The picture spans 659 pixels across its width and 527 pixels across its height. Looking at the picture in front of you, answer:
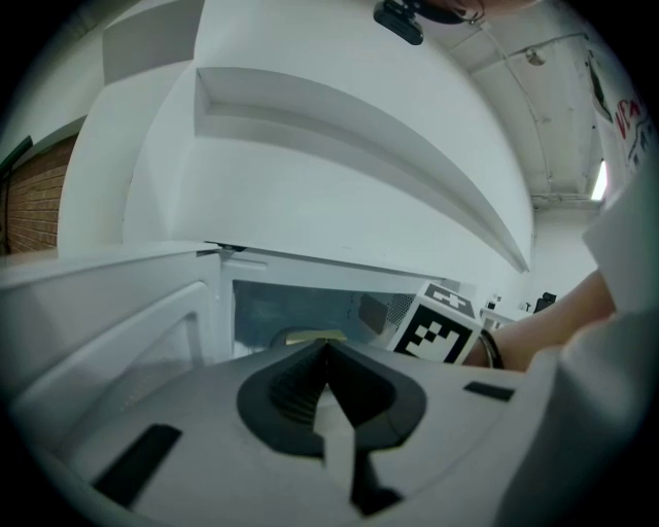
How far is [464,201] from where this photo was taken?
2.420 feet

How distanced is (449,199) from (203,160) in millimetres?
1104

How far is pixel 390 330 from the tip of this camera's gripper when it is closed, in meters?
0.23

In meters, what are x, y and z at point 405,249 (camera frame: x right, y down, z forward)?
(0.324, -0.061, 0.627)

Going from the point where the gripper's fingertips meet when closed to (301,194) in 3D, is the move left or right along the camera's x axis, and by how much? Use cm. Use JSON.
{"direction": "left", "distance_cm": 9.8}

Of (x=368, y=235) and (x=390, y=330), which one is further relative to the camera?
(x=368, y=235)

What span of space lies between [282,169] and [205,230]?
0.30m

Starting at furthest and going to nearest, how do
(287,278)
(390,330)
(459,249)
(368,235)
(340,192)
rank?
(459,249) → (368,235) → (340,192) → (390,330) → (287,278)

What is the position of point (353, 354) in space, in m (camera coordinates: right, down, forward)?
(0.014, 0.052, 0.081)

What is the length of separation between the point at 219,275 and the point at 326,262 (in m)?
0.10

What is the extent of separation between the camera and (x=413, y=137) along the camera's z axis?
1.373 ft

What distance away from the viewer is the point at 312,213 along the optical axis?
481 millimetres

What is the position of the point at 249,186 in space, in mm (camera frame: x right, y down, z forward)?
(-239, -230, 406)

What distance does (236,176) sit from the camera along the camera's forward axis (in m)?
0.39

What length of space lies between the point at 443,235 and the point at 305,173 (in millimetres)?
736

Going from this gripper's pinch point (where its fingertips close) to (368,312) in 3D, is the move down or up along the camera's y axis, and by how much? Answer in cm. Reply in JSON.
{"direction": "down", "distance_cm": 6.8}

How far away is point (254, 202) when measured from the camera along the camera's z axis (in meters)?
0.42

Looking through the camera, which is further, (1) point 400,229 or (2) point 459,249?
(2) point 459,249

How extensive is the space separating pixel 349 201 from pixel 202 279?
507 mm

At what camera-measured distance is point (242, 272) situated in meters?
0.14

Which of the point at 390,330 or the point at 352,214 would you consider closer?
the point at 390,330

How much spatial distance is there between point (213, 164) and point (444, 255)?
107.4cm

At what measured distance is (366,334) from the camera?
361 millimetres

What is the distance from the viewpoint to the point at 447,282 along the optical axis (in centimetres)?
23.8

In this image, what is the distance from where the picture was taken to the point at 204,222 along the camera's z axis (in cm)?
37.8

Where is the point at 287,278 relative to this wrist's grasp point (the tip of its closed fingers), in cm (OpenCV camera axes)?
(-5.0, -3.9, 4.2)

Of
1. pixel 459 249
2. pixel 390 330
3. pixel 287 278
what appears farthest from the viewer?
pixel 459 249
